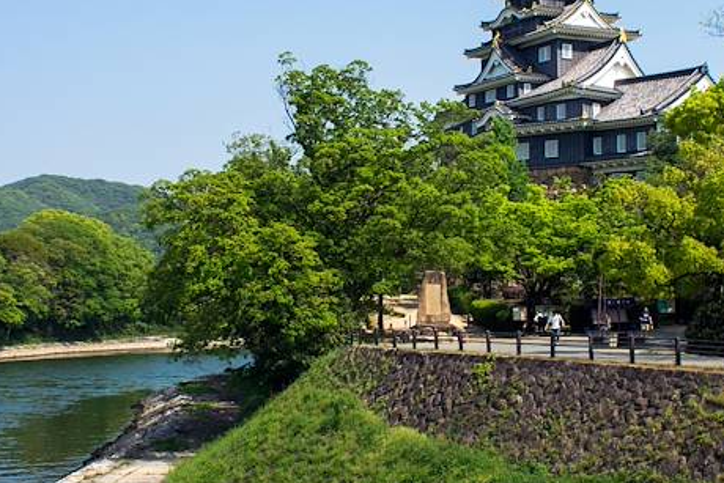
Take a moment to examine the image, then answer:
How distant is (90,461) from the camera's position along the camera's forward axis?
36618mm

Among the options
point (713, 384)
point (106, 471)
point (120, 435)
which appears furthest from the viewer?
point (120, 435)

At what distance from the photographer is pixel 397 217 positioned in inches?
1416

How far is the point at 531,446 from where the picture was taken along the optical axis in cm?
2336

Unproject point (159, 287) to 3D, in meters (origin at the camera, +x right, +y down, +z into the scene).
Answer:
(-6.85, 1.54, 38.19)

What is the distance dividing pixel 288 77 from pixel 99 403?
85.7 feet

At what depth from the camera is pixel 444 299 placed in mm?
45077

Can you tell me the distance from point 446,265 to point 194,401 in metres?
11.7

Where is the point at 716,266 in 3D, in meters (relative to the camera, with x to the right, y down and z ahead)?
(9.78, 0.69, 30.96)

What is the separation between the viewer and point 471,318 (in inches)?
2092

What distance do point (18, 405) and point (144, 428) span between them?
69.6ft

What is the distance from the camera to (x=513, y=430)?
2425cm

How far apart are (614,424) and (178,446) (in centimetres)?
1747

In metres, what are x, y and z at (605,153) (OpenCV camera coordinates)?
(14.38, -5.22, 66.29)

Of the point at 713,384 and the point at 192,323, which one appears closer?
the point at 713,384

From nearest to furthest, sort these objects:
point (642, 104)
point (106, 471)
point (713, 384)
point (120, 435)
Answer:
1. point (713, 384)
2. point (106, 471)
3. point (120, 435)
4. point (642, 104)

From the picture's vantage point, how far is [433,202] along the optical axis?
36.7m

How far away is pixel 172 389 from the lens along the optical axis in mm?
52618

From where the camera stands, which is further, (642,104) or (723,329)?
(642,104)

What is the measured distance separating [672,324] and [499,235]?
36.3 ft

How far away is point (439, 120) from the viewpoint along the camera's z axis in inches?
1747

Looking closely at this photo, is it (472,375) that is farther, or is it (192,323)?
(192,323)

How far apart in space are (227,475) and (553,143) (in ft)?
146
